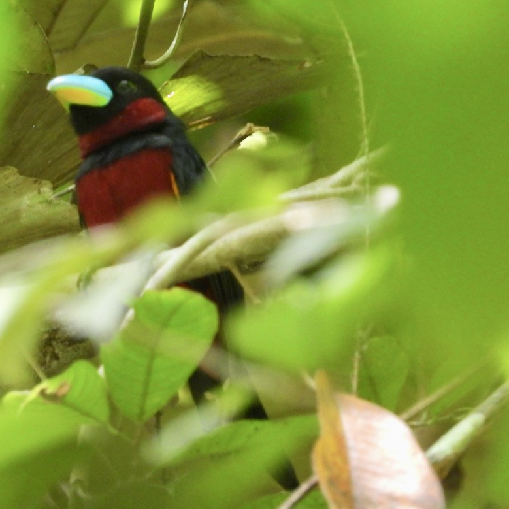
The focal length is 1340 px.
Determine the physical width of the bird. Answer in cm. approximately 5.8 cm
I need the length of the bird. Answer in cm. approximately 20.5 cm
